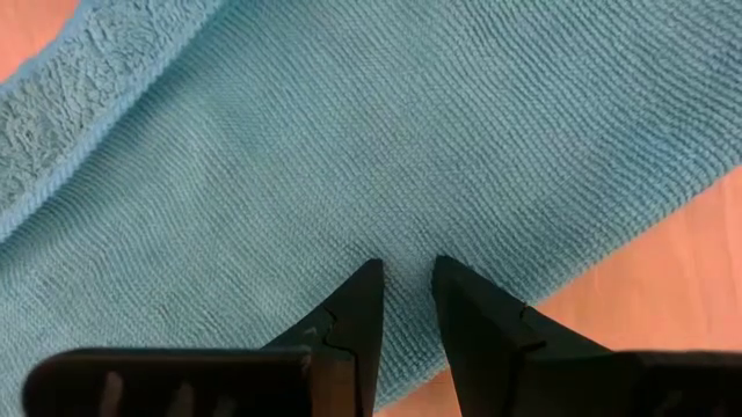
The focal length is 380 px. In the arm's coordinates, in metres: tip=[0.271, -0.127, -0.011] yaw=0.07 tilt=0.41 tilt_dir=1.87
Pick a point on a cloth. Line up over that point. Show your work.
Cloth: pixel (406, 272)
Going straight down, the gripper lands at: (409, 277)
Error right in the picture ≈ 0.000 m
Error up in the picture ≈ 0.002 m
Picture right, in the arm's axes = (cos(yaw), sin(yaw)) = (cos(0.07), sin(0.07)) = (0.998, 0.070)
Picture up, in the arm's axes = (-sin(yaw), cos(yaw)) = (-0.070, 0.998)
Move = error right × picture right + error up × picture up = 0.000 × (0.998, 0.070) + 0.002 × (-0.070, 0.998) = (0.000, 0.002) m
Goal = tip + move = (0.271, -0.127) + (0.000, 0.002) = (0.271, -0.125) m
Length of the move = √(0.000² + 0.002²) = 0.002 m
Lined up before the move (within 0.02 m)? 0.002 < 0.02, so yes
